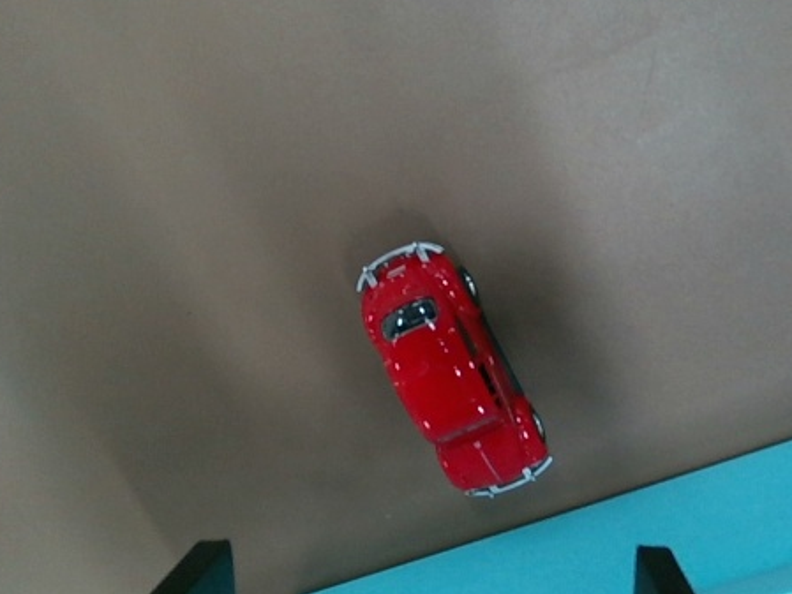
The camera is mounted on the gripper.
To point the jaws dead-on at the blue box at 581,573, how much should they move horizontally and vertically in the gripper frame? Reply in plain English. Move 48 millimetres to the right and 51 millimetres down.
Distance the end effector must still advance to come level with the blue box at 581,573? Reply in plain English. That'd be 92 millimetres.
